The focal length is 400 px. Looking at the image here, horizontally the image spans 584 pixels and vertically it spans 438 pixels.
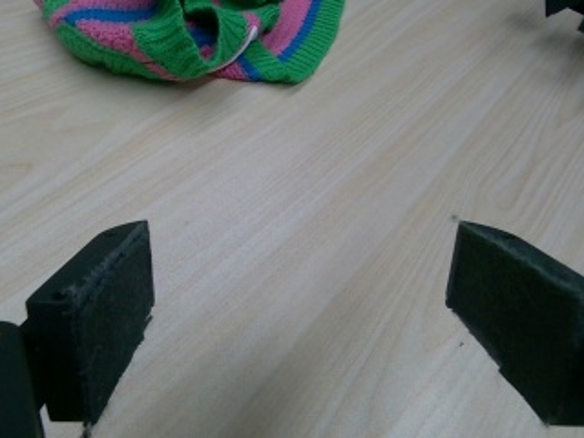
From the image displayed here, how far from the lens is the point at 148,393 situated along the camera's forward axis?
124 mm

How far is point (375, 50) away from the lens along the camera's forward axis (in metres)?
0.272

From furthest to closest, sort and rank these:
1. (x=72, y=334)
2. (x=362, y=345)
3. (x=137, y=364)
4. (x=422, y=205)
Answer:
(x=422, y=205) → (x=362, y=345) → (x=137, y=364) → (x=72, y=334)

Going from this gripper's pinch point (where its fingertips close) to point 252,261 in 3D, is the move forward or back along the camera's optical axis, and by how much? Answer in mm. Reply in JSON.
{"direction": "forward", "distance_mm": 46}

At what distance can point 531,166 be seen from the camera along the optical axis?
0.768ft

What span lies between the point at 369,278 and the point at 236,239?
58 millimetres

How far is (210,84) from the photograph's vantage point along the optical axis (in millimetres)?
216

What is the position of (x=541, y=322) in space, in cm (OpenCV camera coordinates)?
(4.4, 1.8, 7.3)

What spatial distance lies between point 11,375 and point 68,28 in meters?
0.191

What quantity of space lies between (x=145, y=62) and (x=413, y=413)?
0.616ft

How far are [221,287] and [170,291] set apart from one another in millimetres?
19

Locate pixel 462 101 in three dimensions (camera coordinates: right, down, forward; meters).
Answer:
(0.108, -0.075, 0.258)

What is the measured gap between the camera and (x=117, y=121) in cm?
18.6

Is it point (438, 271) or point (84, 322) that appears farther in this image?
point (438, 271)

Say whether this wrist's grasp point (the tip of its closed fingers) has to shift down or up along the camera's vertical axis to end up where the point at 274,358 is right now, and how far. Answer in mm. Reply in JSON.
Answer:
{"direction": "down", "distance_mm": 42}

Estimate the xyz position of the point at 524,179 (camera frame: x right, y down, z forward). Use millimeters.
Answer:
(128, -22, 226)

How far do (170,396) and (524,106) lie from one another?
0.273 meters

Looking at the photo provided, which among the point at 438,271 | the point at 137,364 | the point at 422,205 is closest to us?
the point at 137,364

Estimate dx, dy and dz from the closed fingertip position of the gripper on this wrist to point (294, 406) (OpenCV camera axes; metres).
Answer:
(-0.001, 0.055, 0.019)

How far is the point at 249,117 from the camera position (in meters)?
0.208

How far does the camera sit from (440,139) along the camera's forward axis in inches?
9.07

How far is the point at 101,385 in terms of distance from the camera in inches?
2.64

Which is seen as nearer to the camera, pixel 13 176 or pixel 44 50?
pixel 13 176

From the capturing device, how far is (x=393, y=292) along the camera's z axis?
0.166 m

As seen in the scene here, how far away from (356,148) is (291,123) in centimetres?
3.7

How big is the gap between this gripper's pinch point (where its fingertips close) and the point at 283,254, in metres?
0.052

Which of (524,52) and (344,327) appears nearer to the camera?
(344,327)
